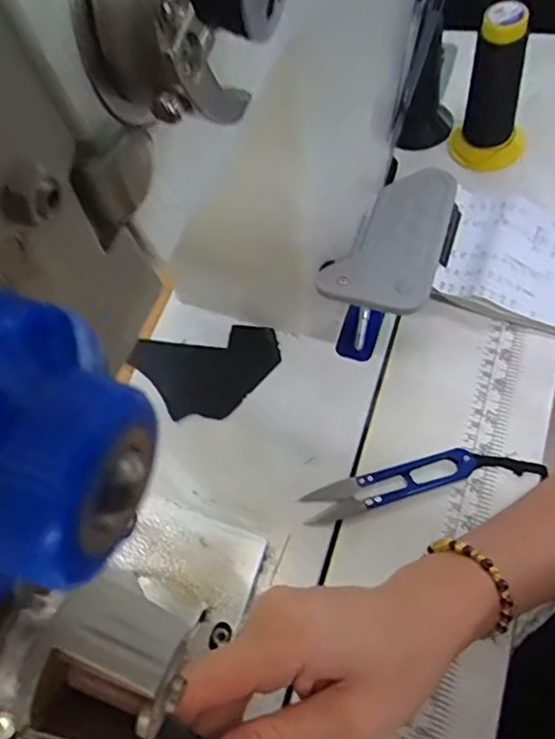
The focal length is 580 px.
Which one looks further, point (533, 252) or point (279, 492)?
point (533, 252)

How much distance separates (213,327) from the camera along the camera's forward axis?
1.527ft

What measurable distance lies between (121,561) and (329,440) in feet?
0.536

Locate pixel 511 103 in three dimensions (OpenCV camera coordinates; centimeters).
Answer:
(19.8, -22.5, 49.3)

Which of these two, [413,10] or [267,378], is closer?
[413,10]

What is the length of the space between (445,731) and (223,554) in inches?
6.49

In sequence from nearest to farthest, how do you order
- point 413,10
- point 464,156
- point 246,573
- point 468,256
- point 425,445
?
point 413,10 < point 246,573 < point 425,445 < point 468,256 < point 464,156

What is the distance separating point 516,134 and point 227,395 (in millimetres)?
350

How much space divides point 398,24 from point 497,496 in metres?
0.301

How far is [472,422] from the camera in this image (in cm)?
41.4

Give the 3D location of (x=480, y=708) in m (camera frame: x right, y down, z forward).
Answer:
(0.116, 0.194, 0.334)

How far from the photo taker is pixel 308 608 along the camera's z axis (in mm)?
217

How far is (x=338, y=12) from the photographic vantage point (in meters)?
0.370

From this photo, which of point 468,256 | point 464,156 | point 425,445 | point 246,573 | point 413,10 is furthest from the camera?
point 464,156

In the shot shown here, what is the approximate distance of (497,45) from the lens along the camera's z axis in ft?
1.449

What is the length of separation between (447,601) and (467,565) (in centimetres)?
2.9

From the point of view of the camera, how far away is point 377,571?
1.249ft

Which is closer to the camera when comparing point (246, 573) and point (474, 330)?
point (246, 573)

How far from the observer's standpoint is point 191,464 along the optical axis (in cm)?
41.7

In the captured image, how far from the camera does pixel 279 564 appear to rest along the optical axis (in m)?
0.388

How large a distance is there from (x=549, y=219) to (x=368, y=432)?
0.762 ft

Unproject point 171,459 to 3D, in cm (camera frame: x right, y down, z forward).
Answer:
(-7.6, 6.5, 41.9)

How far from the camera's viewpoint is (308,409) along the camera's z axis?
437 millimetres
